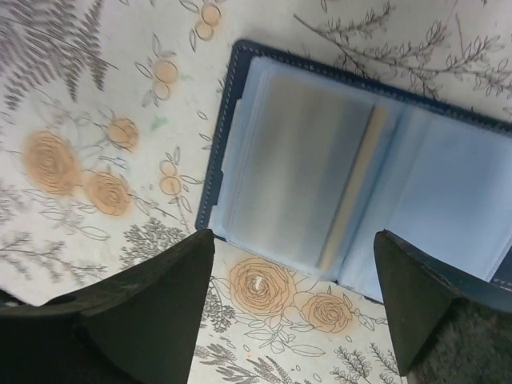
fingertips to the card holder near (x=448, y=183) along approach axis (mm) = 17
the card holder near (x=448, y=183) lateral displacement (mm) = 66 right
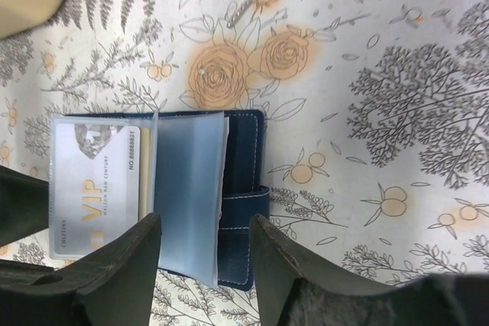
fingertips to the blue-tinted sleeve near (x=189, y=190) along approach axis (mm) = 35
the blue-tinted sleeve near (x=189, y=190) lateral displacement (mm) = 9 left
